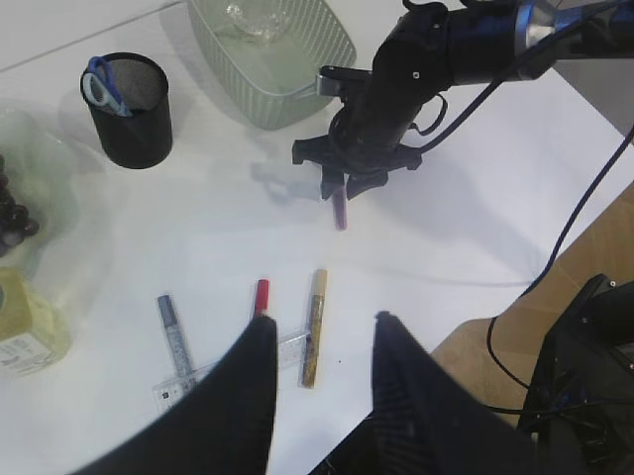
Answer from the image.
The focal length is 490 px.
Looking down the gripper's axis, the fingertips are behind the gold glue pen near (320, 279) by 39.6 centimeters.
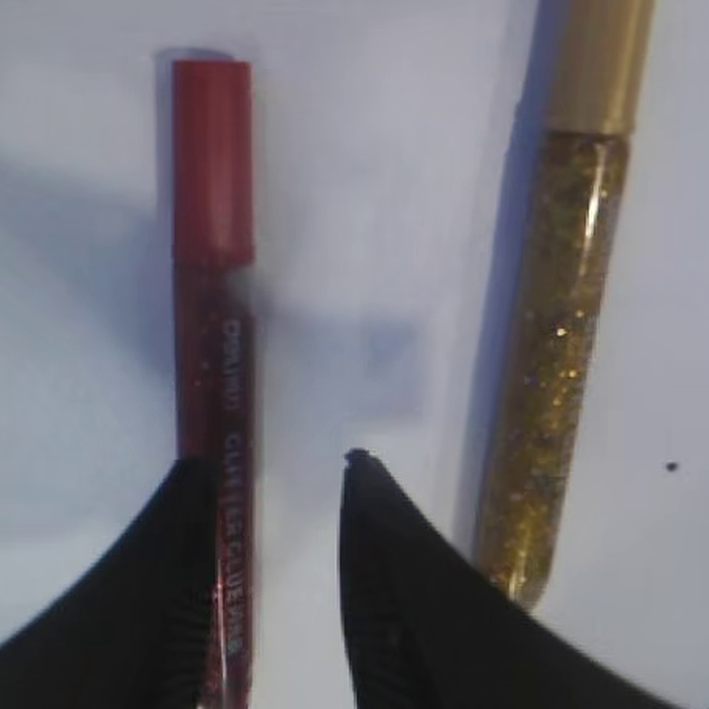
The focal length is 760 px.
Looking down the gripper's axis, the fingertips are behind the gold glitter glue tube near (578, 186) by 2.5 centimeters.
